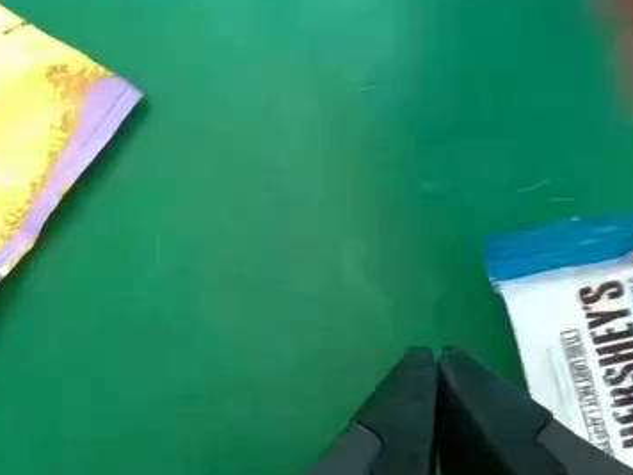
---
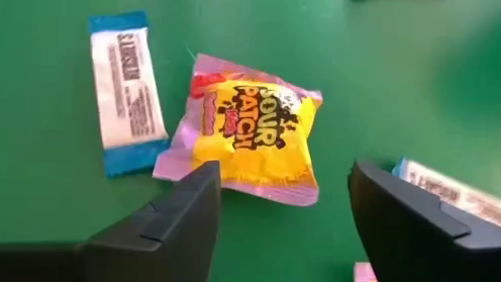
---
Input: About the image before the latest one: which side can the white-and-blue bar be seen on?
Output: Right.
